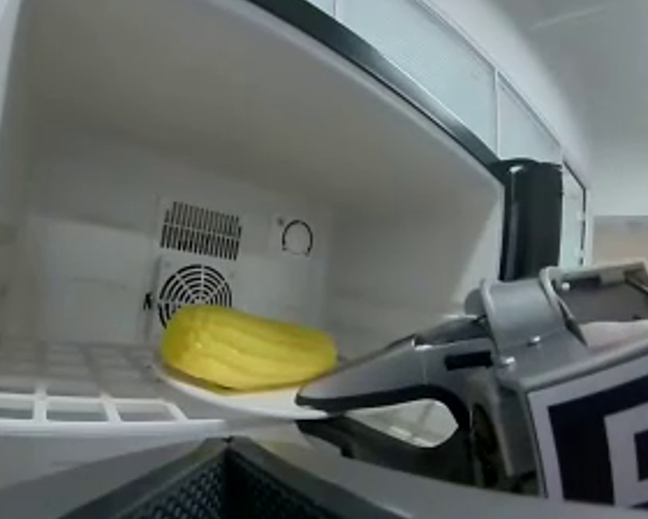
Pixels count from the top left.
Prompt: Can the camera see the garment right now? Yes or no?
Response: no

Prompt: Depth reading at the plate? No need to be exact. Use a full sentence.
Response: From the viewpoint of this photo, the plate is 18 cm away.

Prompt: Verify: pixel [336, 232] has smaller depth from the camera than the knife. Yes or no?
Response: I can't answer that: there isn't a knife in the photo.

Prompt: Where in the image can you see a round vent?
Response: [197, 293]

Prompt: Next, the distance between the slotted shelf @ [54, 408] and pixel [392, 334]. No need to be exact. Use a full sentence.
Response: distance from the slotted shelf @ [54, 408] to pixel [392, 334] is roughly 31 cm

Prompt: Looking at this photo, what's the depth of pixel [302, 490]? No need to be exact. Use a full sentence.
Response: Along the camera's viewing axis, pixel [302, 490] is 7 cm out.

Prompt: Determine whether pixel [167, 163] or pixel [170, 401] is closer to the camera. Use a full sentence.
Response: Measured from the camera, the closer of pixel [167, 163] and pixel [170, 401] is pixel [170, 401].

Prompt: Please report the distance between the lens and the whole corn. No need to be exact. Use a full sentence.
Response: The whole corn sits 19 cm from the camera.

